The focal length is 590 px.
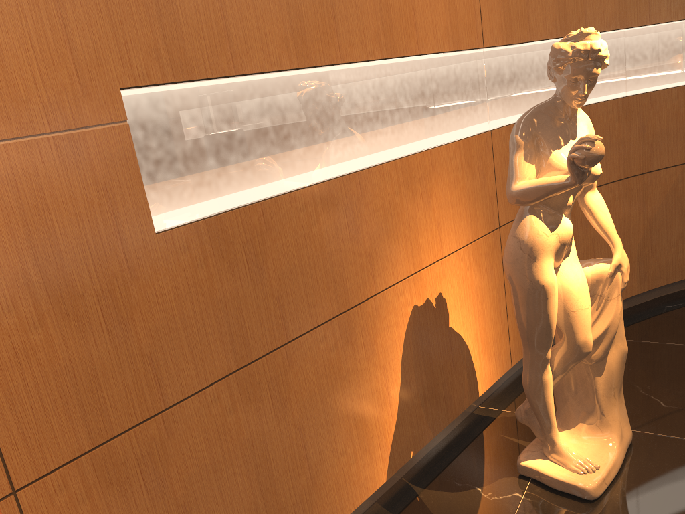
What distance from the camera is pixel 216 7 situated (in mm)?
1796

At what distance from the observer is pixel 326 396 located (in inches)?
89.4

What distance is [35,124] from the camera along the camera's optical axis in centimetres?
145

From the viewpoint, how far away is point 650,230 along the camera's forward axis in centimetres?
403

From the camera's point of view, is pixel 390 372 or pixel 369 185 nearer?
pixel 369 185

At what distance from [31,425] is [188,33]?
1.15 m

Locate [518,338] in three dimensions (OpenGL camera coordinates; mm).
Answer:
(1012, -472, -3418)

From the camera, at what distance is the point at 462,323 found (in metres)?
2.96

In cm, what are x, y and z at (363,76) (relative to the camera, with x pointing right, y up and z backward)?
(8, 70, -231)

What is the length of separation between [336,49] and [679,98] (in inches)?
111

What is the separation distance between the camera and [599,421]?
8.63ft

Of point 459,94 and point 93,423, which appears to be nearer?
point 93,423

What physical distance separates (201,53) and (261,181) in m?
0.44

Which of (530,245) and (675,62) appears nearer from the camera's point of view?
(530,245)

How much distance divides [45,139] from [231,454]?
3.69 ft

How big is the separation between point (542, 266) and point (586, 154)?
526 mm

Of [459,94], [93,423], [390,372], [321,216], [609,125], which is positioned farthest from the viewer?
[609,125]

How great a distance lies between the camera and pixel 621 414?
270 cm

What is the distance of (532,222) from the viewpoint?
2.25m

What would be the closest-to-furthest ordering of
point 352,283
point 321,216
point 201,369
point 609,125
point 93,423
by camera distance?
1. point 93,423
2. point 201,369
3. point 321,216
4. point 352,283
5. point 609,125

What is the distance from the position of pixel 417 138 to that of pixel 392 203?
33 centimetres

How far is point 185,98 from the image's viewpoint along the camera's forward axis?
175 cm

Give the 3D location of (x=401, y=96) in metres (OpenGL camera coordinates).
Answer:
(0.25, 0.67, -2.49)
